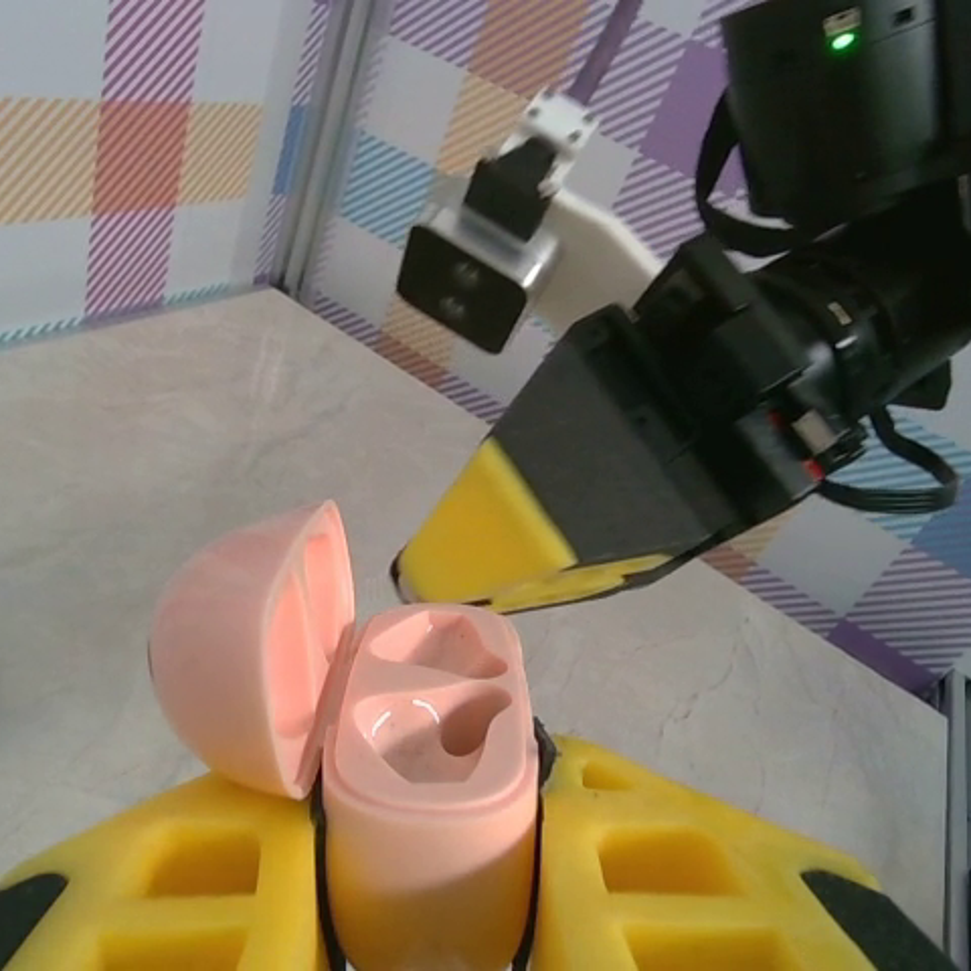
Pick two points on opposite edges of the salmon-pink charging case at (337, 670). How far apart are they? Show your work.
True size: about 4.5 cm
Edge pixels: (233, 534), (525, 916)
Size in pixels = sqrt((525 - 233)^2 + (916 - 534)^2) = 481 px
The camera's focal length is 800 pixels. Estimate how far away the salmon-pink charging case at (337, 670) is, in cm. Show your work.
Distance from the camera = focal length * true size / size in pixels = 800 * 4.5 / 481 = 7.5 cm
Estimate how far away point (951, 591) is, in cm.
64.5
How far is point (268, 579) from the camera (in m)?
0.07
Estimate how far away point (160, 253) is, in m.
0.71
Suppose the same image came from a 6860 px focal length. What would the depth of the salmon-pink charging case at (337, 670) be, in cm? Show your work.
Distance from the camera = focal length * true size / size in pixels = 6860 * 4.5 / 481 = 64.2 cm
